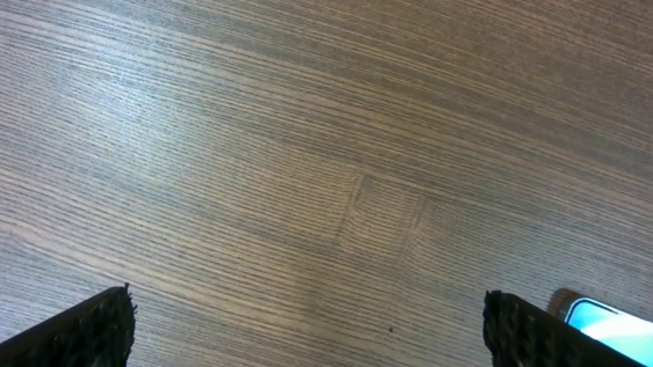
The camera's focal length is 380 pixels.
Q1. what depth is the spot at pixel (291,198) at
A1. 205 mm, roughly.

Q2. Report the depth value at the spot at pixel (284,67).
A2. The spot at pixel (284,67) sits about 202 mm away.

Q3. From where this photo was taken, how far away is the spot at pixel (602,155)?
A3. Looks like 218 mm.

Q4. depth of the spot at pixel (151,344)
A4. 203 mm from the camera.

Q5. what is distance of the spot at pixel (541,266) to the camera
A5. I'd estimate 218 mm.

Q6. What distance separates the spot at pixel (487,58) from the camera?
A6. 211 mm.

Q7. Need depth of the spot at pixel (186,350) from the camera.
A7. It's roughly 204 mm from the lens.

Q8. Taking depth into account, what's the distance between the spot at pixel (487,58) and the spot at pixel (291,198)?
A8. That's roughly 134 mm.

